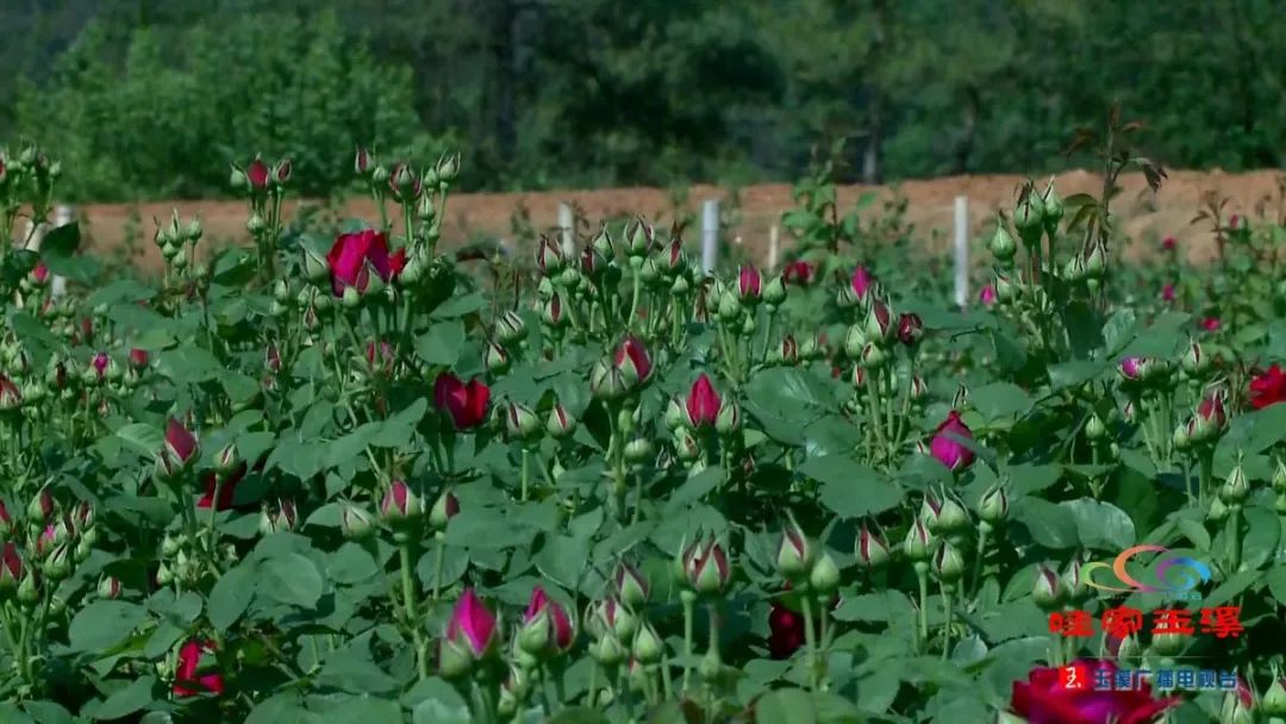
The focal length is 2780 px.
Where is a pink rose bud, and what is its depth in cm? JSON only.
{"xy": [467, 637], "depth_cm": 135.7}
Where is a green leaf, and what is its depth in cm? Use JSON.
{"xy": [850, 486], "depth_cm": 167.8}
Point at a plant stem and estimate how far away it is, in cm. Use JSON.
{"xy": [412, 604], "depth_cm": 163.1}
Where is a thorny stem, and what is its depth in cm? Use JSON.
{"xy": [687, 632], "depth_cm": 147.1}
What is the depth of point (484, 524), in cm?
163.7
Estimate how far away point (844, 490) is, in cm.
167.4
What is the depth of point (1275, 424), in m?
1.78
